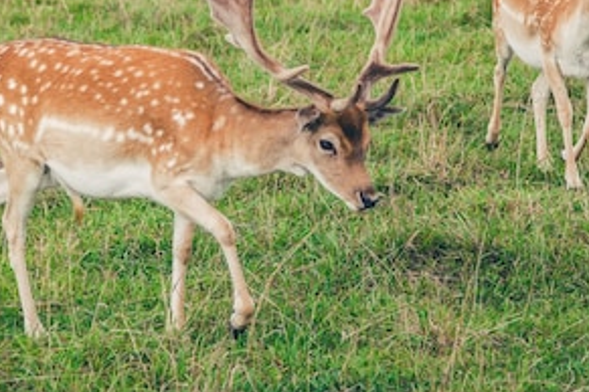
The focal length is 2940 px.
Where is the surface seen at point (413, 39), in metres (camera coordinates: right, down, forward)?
(0.77, -1.01, 18.95)

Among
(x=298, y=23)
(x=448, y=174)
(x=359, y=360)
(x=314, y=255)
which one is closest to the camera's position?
(x=359, y=360)

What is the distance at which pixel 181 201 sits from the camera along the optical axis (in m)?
10.4

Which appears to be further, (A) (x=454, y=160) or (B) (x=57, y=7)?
(B) (x=57, y=7)

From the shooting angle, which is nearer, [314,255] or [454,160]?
[314,255]

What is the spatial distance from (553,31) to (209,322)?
477 centimetres

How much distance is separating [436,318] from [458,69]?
6.93m

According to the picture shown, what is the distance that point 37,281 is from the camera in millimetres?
11622

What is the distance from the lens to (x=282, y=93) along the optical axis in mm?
16330

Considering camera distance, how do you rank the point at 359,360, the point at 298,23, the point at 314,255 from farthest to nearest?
the point at 298,23, the point at 314,255, the point at 359,360

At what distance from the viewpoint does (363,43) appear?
726 inches

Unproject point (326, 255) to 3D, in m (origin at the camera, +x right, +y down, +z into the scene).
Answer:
(0.13, 0.24, 11.88)

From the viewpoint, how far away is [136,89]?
34.9 ft

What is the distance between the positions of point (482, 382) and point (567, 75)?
18.7 ft

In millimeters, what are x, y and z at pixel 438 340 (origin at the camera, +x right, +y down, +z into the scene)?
(508, 512, 10378)

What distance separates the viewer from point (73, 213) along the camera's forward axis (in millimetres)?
12783

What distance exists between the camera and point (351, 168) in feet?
33.6

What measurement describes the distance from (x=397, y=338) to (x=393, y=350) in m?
0.16

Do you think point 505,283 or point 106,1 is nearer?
point 505,283

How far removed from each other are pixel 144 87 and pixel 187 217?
1.64 ft

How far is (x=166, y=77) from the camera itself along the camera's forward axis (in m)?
10.8

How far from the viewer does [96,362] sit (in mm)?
10124

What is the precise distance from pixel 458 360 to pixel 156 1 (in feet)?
34.4
